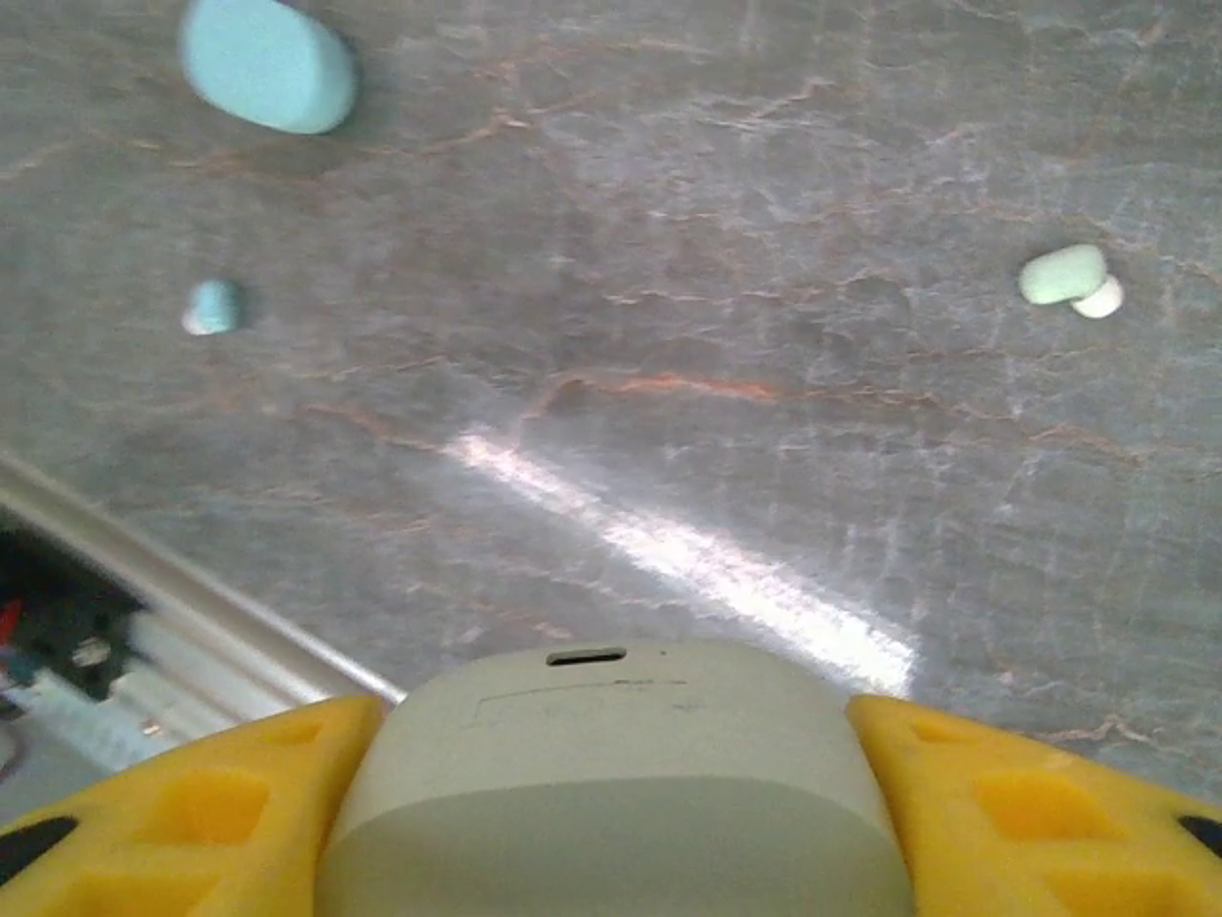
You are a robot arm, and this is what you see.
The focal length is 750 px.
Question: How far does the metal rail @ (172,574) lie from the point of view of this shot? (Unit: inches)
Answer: 14.3 in

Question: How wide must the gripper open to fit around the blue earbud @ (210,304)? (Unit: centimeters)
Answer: 2.0 cm

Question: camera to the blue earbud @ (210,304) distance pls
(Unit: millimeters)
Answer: 303 mm

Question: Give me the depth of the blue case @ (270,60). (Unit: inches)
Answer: 10.0 in

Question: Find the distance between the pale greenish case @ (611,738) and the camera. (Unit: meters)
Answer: 0.073 m

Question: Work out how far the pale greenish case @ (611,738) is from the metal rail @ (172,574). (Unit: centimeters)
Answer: 36.5 cm

